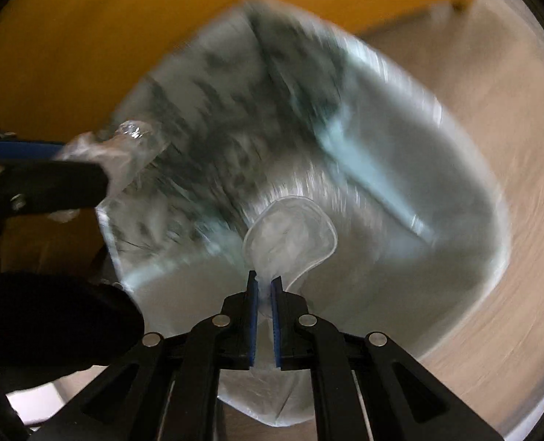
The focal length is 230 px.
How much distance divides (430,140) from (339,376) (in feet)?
0.468

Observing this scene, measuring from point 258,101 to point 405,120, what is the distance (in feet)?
0.565

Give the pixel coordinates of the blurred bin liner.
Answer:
(468, 196)

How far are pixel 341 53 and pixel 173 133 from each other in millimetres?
176

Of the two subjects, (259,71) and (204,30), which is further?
(259,71)

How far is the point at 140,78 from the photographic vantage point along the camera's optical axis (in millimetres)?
138

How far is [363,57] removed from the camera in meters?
0.108

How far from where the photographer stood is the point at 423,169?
0.459ft

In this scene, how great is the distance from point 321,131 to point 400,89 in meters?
0.125

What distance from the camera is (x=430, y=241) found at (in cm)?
17.9

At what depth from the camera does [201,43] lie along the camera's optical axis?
13.9 cm

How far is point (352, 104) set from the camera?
15.6 cm

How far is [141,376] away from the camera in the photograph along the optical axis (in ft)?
0.146

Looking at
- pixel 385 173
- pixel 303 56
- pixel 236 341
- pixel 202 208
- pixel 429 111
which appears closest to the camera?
pixel 236 341

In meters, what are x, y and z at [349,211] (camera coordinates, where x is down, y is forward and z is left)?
(-0.010, 0.260, -0.093)

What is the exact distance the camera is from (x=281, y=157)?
10.97 inches

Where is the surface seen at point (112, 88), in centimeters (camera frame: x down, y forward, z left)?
(-11.0, 12.7, 13.2)

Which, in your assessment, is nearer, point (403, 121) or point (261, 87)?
point (403, 121)
